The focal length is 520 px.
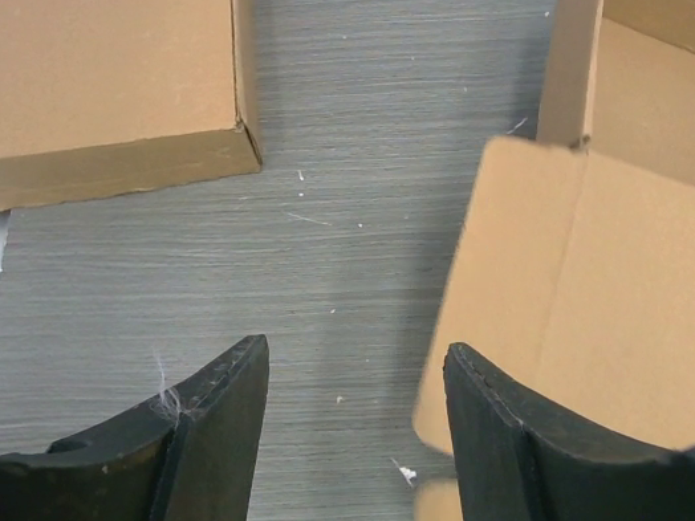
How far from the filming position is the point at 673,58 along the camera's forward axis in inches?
15.91

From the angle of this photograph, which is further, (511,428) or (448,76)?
(448,76)

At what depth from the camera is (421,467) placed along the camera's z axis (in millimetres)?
350

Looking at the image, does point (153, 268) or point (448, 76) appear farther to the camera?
point (448, 76)

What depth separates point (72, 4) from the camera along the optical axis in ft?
1.41

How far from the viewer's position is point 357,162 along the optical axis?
0.43 m

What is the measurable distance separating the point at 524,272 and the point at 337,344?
0.17m

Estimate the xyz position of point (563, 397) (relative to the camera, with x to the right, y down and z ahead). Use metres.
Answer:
(0.099, 0.063, 0.234)

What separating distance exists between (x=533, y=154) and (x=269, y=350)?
23.1cm

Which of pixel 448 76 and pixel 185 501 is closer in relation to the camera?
pixel 185 501

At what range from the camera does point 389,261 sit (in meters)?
0.40

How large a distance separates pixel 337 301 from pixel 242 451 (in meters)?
0.28

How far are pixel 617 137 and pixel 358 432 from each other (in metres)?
0.29

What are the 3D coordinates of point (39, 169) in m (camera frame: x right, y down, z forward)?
(-0.233, -0.069, 0.398)

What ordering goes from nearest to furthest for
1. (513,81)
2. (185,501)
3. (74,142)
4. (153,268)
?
1. (185,501)
2. (74,142)
3. (153,268)
4. (513,81)

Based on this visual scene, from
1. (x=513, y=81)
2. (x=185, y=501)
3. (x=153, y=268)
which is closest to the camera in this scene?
(x=185, y=501)

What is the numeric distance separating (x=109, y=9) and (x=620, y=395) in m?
0.45

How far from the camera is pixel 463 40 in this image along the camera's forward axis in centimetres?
47.1

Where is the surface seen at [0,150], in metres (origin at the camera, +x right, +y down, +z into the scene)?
(-0.253, -0.080, 0.385)

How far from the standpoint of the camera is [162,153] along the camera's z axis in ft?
1.30

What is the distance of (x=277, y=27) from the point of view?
48.8 centimetres

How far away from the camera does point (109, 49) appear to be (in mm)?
411

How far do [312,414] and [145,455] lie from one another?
31.2cm
